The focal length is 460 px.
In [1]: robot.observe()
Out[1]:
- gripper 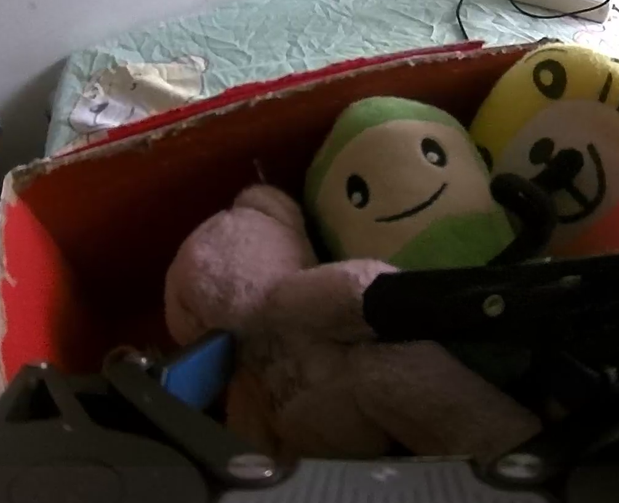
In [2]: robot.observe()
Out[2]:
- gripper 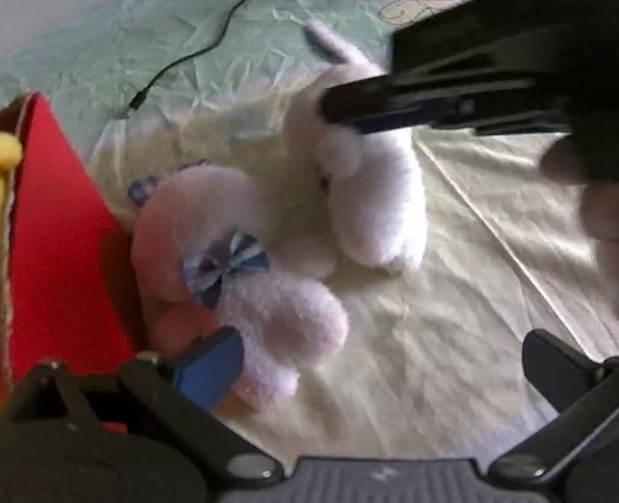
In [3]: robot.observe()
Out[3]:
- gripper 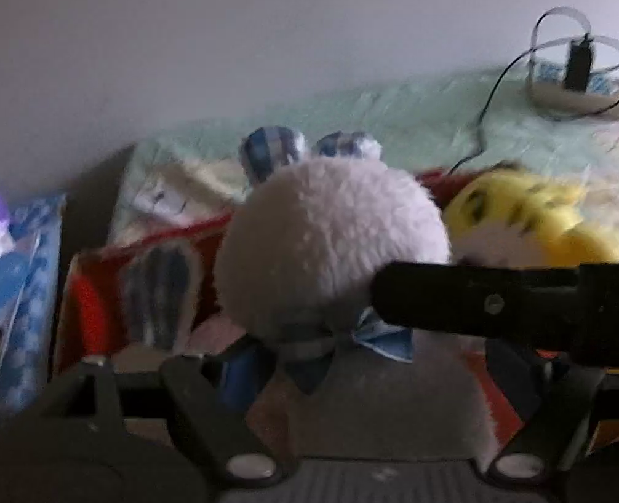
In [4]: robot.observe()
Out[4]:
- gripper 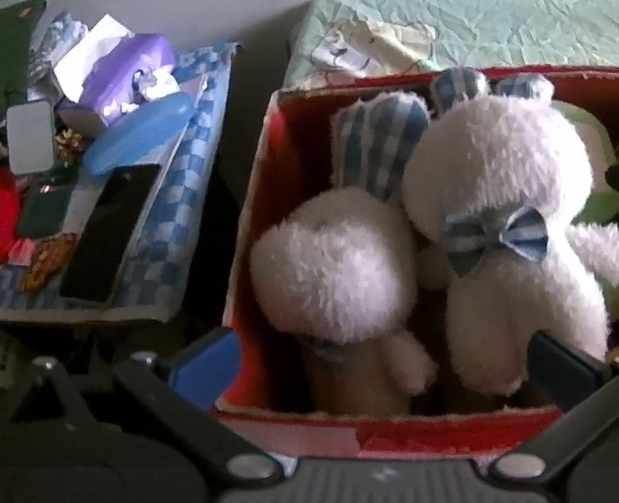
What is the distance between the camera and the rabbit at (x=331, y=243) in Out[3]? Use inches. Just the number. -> 4.6
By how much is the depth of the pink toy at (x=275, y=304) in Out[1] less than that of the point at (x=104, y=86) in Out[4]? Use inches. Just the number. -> 13.8
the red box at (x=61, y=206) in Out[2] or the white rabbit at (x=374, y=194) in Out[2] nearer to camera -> red box
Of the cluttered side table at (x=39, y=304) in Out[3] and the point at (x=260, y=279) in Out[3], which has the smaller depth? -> point at (x=260, y=279) in Out[3]
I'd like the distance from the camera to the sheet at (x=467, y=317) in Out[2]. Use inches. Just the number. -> 9.0
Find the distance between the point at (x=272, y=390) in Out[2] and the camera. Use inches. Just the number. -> 8.1
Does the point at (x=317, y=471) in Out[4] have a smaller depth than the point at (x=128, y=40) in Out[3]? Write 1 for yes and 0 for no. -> 1
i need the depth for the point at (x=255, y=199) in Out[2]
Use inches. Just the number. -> 8.6
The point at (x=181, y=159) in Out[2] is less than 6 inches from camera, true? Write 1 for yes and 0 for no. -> 0
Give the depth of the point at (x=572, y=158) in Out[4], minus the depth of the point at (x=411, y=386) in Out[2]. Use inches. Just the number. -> -2.7
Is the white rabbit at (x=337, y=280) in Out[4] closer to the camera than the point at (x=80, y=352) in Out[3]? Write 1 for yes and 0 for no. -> 1
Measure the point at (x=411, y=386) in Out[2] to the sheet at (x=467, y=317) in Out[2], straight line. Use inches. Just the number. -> 1.9
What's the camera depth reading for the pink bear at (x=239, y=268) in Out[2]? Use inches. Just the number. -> 8.2
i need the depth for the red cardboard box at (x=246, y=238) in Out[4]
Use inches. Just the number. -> 8.1
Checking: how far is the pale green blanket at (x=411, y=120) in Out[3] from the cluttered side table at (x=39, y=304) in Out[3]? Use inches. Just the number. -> 19.7
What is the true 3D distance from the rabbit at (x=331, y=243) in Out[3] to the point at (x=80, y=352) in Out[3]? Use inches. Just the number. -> 7.0
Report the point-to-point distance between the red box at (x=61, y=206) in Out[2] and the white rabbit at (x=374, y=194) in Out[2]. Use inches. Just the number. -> 5.8
